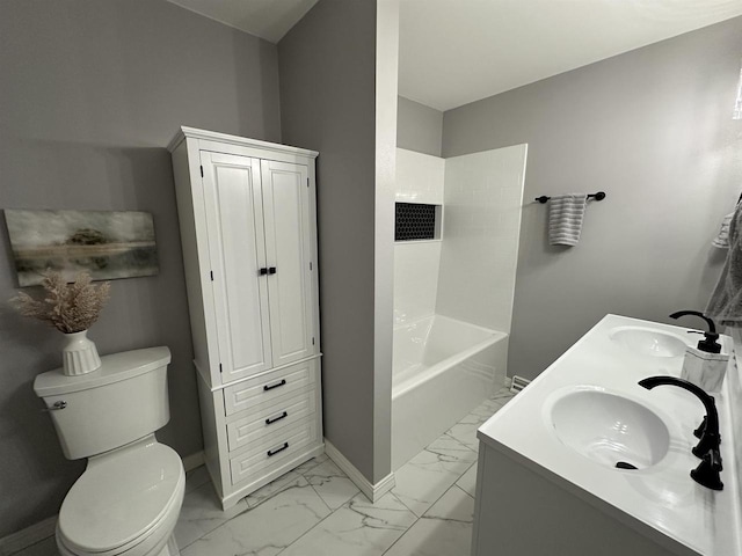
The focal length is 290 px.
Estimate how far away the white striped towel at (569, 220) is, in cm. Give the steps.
Opposite edges: (569, 194), (569, 246)
Actual size ~ 38.0 cm
Size in pixels = 246 - 194 = 52 px
Depth = focal length * actual size / size in pixels = 290 * 38.0 / 52 = 211.9 cm
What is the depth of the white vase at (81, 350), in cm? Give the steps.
Opposite edges: (81, 331), (81, 375)
Actual size ~ 19.6 cm
Size in pixels = 375 - 331 = 44 px
Depth = focal length * actual size / size in pixels = 290 * 19.6 / 44 = 129.2 cm
